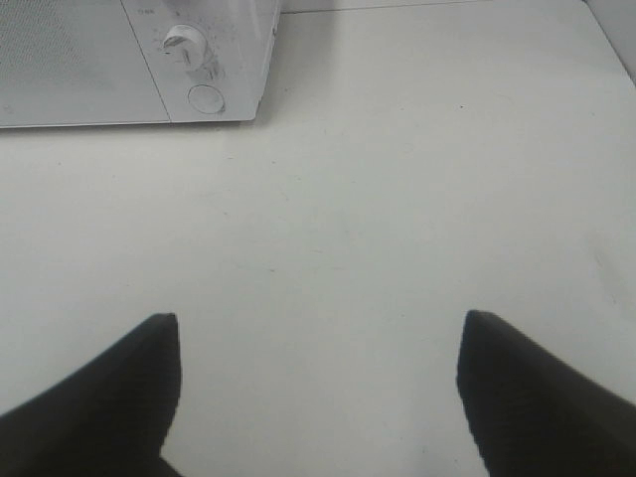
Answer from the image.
how about pixel [611, 143], is it farther than 34 cm from the camera
=> yes
Between pixel [347, 413] and pixel [537, 239], what's the distance? I need it in cm.
=> 21.3 cm
How far into the scene is pixel [347, 413], counting from the camera? I need it in cm.
=> 33.8 cm
